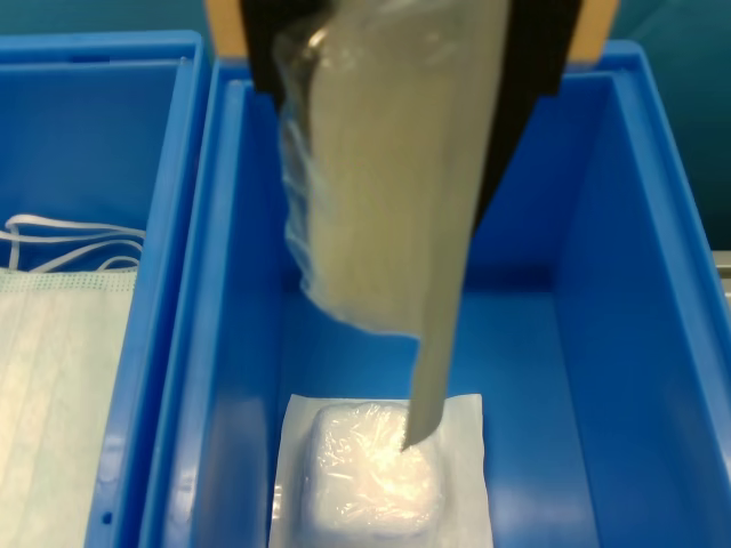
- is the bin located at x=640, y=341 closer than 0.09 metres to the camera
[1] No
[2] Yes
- 1
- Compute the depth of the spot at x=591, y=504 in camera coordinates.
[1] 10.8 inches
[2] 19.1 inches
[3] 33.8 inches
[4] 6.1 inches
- 1
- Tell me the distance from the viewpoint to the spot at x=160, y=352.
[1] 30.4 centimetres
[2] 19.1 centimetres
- 2
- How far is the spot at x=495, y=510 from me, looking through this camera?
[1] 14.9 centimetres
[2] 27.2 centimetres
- 2
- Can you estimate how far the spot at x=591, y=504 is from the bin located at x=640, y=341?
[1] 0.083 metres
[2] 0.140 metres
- 1
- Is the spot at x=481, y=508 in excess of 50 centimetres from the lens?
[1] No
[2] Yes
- 1
